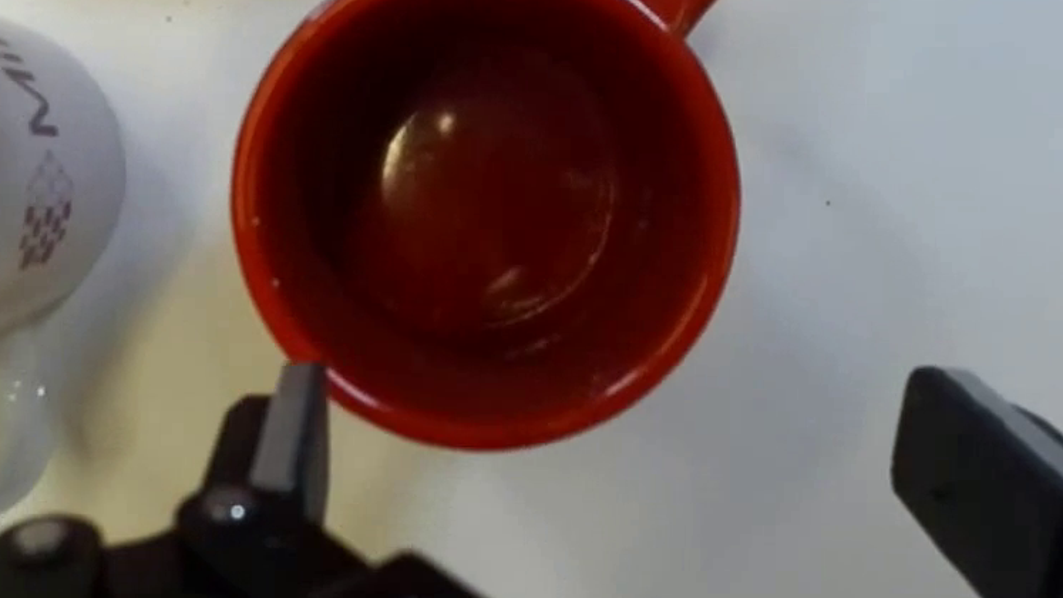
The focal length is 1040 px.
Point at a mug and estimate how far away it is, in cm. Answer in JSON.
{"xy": [483, 185], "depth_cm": 26.6}
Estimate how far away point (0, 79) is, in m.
0.21
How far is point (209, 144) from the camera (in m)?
0.28
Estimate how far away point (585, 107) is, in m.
0.26
